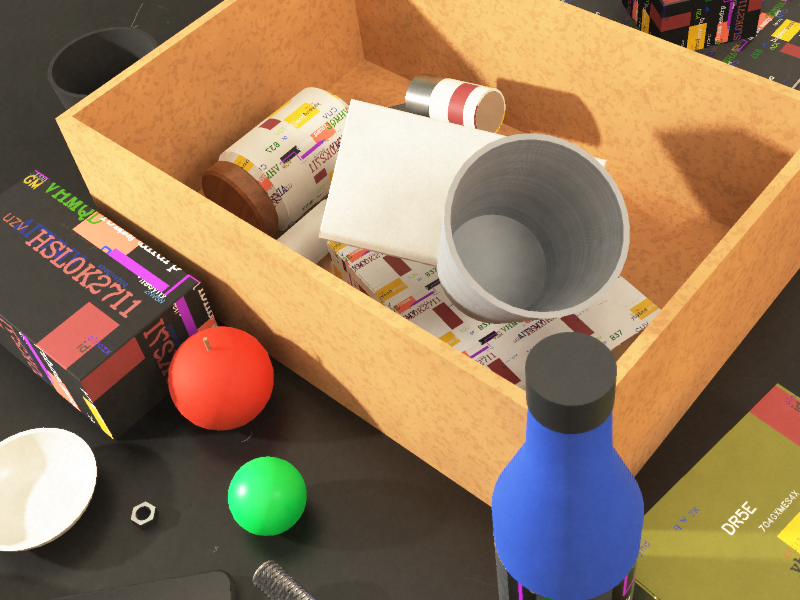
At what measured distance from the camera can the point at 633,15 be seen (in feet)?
2.578

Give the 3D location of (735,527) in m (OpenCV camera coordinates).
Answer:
(0.164, 0.111, 0.513)

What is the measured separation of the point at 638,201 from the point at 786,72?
5.82 inches

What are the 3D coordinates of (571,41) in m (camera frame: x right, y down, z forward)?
(0.109, -0.164, 0.667)

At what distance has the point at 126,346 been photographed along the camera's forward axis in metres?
0.596

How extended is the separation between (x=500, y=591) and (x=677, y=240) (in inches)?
12.01

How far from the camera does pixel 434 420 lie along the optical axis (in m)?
0.548

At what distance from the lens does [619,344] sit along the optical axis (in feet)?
1.946

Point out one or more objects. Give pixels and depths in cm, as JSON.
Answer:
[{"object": "box", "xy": [91, 304], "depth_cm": 61.6}, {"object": "nut", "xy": [147, 521], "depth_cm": 58.3}]

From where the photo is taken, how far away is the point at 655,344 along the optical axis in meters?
0.489

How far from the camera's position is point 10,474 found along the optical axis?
61.3 centimetres

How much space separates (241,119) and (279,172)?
100 mm

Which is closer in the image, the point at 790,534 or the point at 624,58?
the point at 790,534

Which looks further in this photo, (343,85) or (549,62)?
(343,85)

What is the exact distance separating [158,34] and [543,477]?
64.5cm

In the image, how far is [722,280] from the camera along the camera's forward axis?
529 mm

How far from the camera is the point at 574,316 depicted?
1.997ft

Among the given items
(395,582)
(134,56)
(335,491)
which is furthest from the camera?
(134,56)
